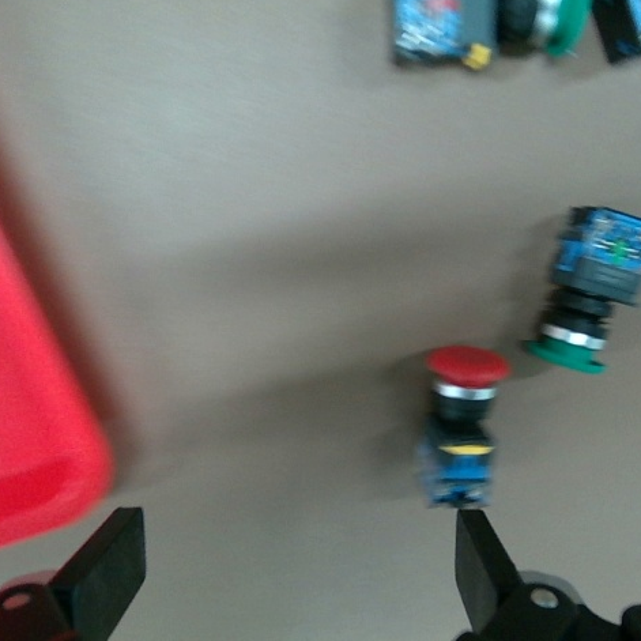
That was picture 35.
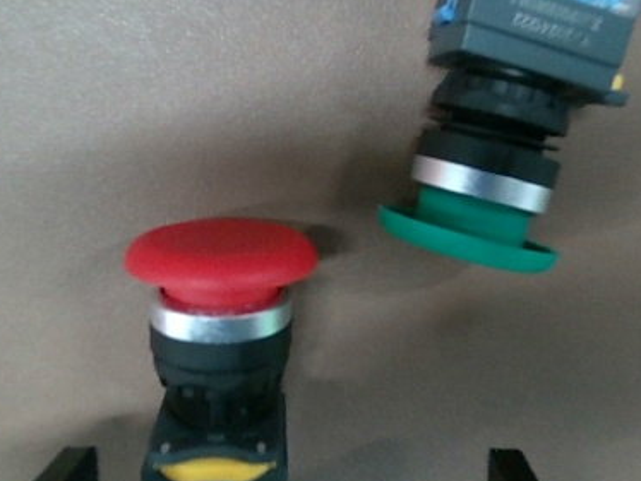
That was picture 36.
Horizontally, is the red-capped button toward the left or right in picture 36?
Left.
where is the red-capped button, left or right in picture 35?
Right.
